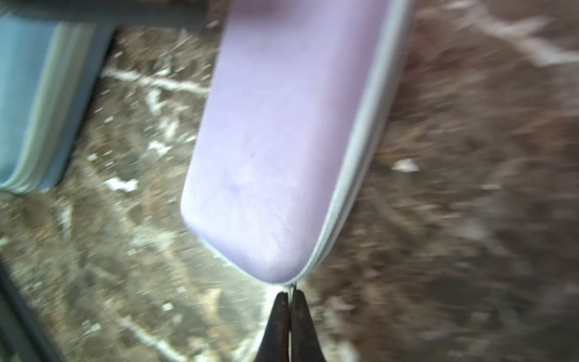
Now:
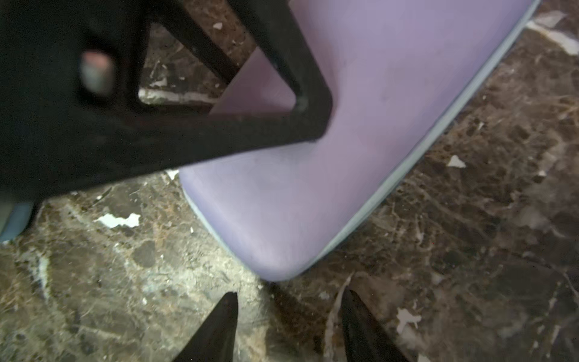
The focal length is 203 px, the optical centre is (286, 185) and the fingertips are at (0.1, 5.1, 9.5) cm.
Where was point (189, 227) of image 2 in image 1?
[171, 196]
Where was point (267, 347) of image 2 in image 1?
[219, 307]
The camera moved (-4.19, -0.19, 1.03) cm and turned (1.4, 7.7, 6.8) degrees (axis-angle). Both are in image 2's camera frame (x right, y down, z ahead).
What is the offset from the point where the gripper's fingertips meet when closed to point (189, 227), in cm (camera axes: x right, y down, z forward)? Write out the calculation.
Match in image 1: (171, 196)
Lens distortion: small
With the camera's turn undone = (171, 196) rotated by (-1.4, -7.7, -6.8) degrees = (134, 219)
Parallax in x = 134 - 189 = -55 px
Pixels from centre = 134 - 286 = -152 px
Depth = (focal length * move right - pixels from centre * move ahead) / parallax = (203 * (-4.19) - (-152) * 1.03) / (-55) = (-850.57 - (-156.56)) / (-55) = -694.01 / (-55) = 12.6 cm
Right of the camera ≈ -6.0 cm
Down from the camera ≈ 2.4 cm
From the fingertips = (right, down, depth) - fingertips = (-6.0, 2.4, 12.6) - (0.1, 5.1, 9.5) = (-6.1, -2.7, 3.1) cm
Would the fingertips close on that exact spot? no
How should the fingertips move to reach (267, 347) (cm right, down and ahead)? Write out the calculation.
Match in image 1: (219, 307)
Lens distortion: small
With the camera's turn undone = (219, 307) rotated by (-1.4, -7.7, -6.8) degrees = (203, 330)
Parallax in x = 203 - 267 = -64 px
Pixels from centre = 203 - 286 = -83 px
Depth = (focal length * move right - pixels from centre * move ahead) / parallax = (203 * (-4.19) - (-83) * 1.03) / (-64) = (-850.57 - (-85.49)) / (-64) = -765.08 / (-64) = 12.0 cm
Right of the camera ≈ -1.1 cm
Down from the camera ≈ 8.9 cm
From the fingertips = (right, down, depth) - fingertips = (-1.1, 8.9, 12.0) - (0.1, 5.1, 9.5) = (-1.2, 3.8, 2.5) cm
Would the fingertips close on that exact spot? no
